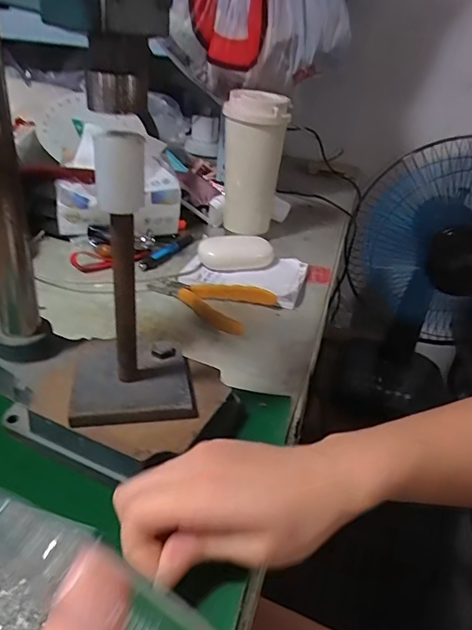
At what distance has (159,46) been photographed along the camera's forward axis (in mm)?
674

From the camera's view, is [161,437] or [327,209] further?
[327,209]

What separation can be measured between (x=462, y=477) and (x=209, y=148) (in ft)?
2.613

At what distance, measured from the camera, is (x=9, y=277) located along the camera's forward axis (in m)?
0.343

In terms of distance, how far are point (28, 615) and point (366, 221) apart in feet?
2.239

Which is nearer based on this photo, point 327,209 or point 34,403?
point 34,403

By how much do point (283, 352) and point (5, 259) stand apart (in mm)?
256

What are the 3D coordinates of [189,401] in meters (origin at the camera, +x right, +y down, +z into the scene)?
(-0.032, 0.060, 0.326)

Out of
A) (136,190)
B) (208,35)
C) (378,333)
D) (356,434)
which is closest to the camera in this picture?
(136,190)

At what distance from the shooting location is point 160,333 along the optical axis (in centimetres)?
47.0

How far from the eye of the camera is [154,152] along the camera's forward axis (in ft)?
2.032

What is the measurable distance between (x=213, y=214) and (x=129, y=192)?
0.454 metres

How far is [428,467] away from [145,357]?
0.211m

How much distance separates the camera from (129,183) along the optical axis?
0.264m

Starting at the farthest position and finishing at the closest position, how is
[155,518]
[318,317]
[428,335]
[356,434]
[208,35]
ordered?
1. [428,335]
2. [208,35]
3. [318,317]
4. [356,434]
5. [155,518]

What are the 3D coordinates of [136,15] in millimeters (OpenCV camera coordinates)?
(-47, -142, 224)

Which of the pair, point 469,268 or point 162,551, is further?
point 469,268

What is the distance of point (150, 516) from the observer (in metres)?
0.237

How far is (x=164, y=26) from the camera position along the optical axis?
0.245m

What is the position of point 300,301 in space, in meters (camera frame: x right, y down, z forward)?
(0.074, -0.016, 0.545)

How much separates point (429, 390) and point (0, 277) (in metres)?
0.893

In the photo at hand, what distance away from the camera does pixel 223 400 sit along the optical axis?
34.3 centimetres

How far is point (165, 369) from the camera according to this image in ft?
1.158
